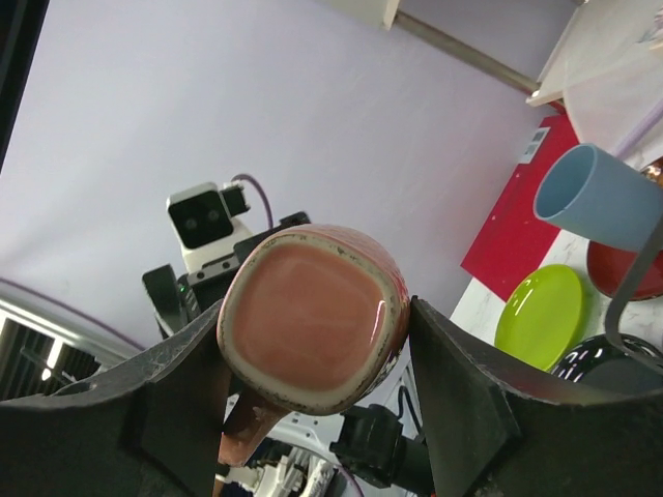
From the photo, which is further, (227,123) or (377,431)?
(227,123)

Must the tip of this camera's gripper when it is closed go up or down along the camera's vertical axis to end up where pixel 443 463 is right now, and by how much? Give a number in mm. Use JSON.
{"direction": "down", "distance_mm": 34}

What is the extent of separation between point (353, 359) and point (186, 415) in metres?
0.042

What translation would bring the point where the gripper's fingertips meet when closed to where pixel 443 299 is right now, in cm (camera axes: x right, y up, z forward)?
(23.7, -8.3, 68.3)

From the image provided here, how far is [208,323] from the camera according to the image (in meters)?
0.114

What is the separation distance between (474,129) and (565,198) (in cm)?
39.1

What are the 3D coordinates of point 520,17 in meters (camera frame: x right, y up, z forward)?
(0.335, 0.407, 0.701)

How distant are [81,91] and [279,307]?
86.0 centimetres

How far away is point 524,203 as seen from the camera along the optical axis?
67.4 centimetres

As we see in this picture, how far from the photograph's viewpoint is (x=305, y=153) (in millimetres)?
777

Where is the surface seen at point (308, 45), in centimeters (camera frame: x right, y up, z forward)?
(-3.9, 37.2, 73.3)

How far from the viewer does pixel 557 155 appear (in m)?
0.639

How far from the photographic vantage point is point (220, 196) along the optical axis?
31.4cm

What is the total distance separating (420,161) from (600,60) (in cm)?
32.1

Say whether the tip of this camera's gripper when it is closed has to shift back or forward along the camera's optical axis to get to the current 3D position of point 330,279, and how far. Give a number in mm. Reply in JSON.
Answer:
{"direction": "back", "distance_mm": 40}

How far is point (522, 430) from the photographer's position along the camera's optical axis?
6.1 centimetres

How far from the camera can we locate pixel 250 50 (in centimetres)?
73.8

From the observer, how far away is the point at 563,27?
0.700 meters

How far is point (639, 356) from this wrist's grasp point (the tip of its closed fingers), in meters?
0.305

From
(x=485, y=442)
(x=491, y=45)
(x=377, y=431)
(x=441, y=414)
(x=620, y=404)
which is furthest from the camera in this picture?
(x=491, y=45)

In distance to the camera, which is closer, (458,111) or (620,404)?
(620,404)

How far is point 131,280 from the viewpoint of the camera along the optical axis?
846mm

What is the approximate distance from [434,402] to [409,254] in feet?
2.348

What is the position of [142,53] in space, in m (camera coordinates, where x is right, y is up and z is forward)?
(-0.347, 0.364, 0.745)

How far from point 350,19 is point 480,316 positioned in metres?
0.565

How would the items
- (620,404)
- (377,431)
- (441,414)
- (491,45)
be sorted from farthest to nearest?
(491,45) → (377,431) → (441,414) → (620,404)

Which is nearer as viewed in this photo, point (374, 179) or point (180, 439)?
point (180, 439)
